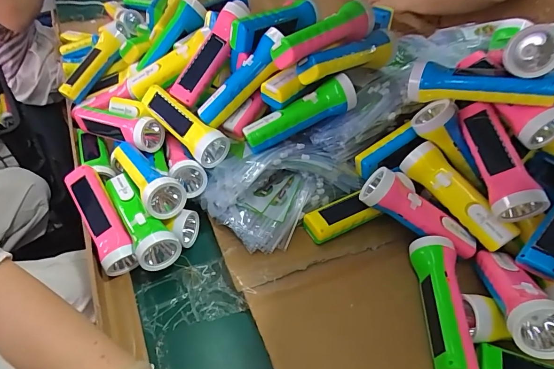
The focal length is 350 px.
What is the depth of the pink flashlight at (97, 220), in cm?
48.5
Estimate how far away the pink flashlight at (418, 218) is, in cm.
46.2
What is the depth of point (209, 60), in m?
0.52
